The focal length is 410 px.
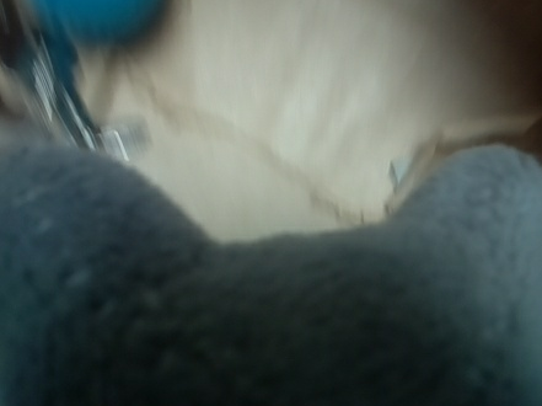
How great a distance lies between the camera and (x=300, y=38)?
133 millimetres

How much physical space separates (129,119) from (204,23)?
40mm

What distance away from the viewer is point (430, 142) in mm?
132

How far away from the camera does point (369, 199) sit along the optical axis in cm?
13.4

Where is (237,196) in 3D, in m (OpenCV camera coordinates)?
(-0.011, -0.002, 0.136)

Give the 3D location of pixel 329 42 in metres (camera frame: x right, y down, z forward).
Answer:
(0.019, -0.053, 0.133)

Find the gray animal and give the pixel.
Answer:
(273, 341)

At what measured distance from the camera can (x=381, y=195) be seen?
0.134 metres

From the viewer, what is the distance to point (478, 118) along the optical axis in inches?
5.18

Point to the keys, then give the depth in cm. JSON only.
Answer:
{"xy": [51, 96], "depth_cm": 13.2}

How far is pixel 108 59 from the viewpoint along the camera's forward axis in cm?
13.4

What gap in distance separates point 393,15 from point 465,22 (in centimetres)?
2.4

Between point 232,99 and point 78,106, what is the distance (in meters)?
0.050

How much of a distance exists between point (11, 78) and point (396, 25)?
128 mm

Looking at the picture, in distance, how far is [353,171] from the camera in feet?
0.441

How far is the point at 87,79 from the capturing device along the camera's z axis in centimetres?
13.4
